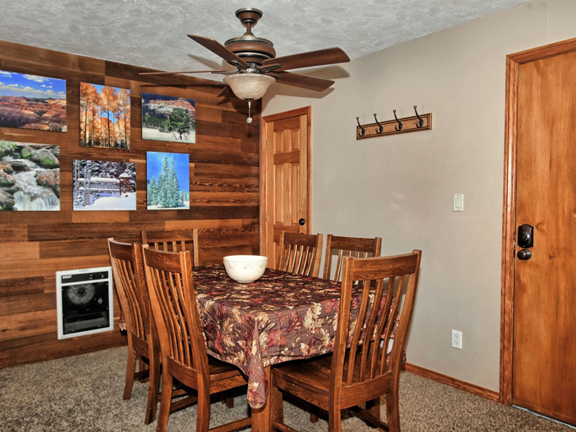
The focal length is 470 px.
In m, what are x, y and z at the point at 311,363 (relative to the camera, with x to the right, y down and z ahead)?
(0.11, 0.71, 2.25)

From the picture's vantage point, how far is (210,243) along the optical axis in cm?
459

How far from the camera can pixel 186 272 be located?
200cm

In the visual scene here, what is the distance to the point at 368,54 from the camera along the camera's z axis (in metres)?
3.77

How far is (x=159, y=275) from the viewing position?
7.08 ft

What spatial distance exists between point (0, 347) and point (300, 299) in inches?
102

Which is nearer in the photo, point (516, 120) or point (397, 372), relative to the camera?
point (397, 372)

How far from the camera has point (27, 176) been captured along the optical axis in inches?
138

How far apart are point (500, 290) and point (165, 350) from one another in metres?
2.06

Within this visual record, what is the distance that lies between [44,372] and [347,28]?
3.29 m

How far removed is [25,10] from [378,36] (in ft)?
7.68

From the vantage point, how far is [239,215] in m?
4.81

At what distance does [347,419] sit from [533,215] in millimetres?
1628

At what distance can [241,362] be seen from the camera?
2.02 metres

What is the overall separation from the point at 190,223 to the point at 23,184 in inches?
58.1

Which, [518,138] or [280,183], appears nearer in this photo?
[518,138]

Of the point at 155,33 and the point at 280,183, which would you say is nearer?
the point at 155,33

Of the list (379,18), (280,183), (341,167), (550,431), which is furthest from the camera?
(280,183)

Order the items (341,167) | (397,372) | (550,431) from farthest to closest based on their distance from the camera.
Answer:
(341,167), (550,431), (397,372)

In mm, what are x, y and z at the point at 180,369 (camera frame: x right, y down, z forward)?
(-513, 731, 2206)

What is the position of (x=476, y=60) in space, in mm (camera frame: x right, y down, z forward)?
(1239, -1021, 3082)

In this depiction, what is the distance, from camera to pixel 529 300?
111 inches

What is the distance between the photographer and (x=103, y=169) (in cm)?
388
